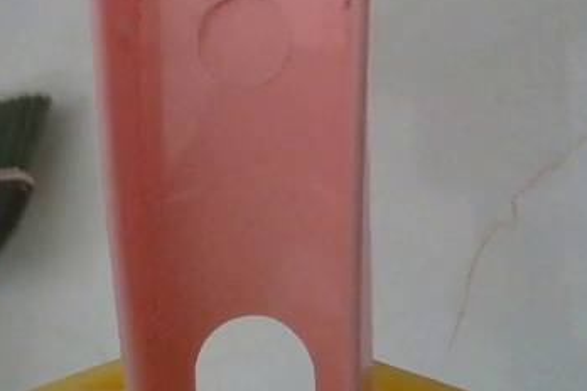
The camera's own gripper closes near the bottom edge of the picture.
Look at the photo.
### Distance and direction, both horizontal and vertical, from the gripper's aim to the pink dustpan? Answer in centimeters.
0.1cm left, 3.8cm up

